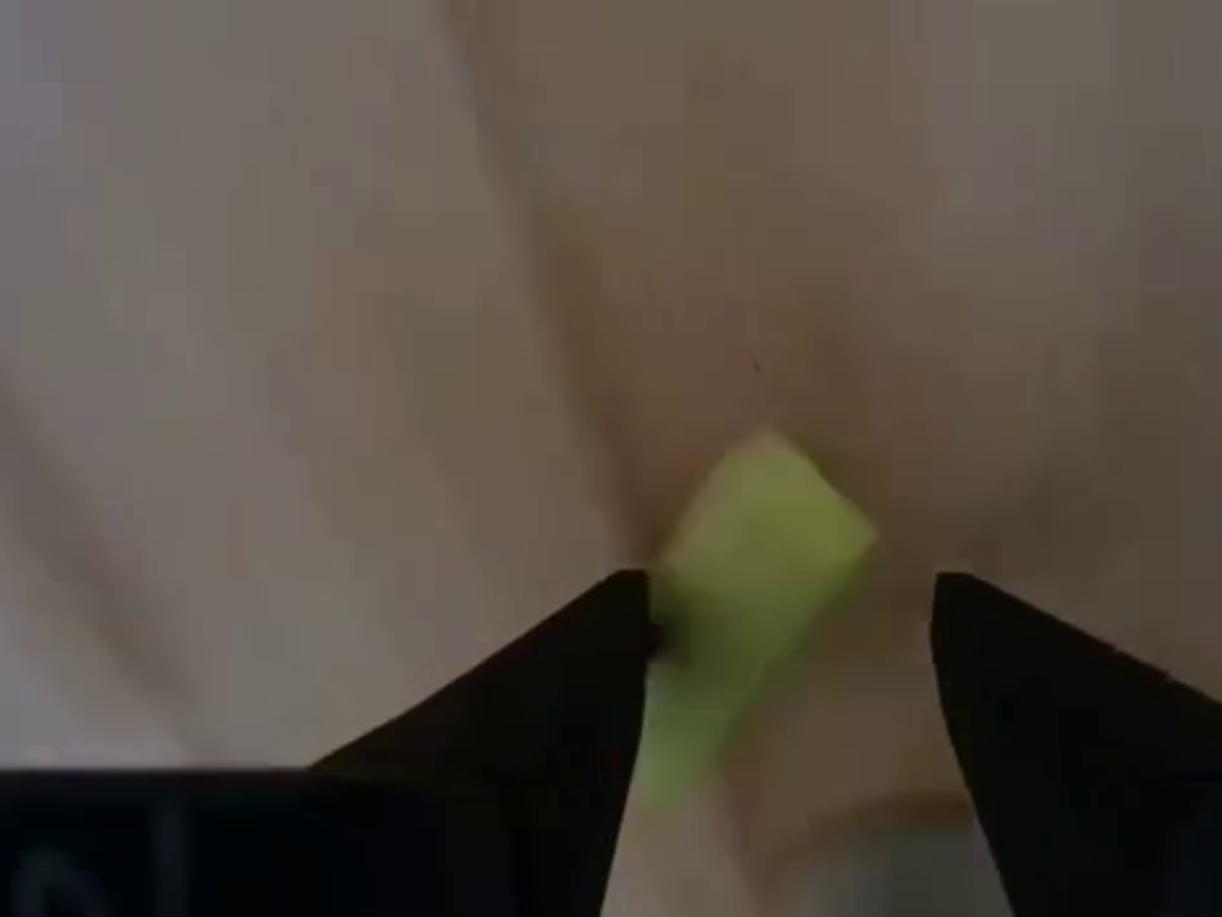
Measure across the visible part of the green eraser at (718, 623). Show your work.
True size ≈ 2.1 cm
Opposite edges: (652, 573), (774, 665)
Size in the image = √((774 − 652)² + (665 − 573)²) = 153 px
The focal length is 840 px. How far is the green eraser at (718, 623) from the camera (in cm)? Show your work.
Depth = focal length × true size / size in the image = 840 × 2.1 / 153 = 11.5 cm
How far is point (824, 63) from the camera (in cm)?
8.8
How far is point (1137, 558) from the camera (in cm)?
11.3
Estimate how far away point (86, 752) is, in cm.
13.0
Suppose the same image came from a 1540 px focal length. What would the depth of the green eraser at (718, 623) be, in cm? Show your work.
Depth = focal length × true size / size in the image = 1540 × 2.1 / 153 = 21.1 cm
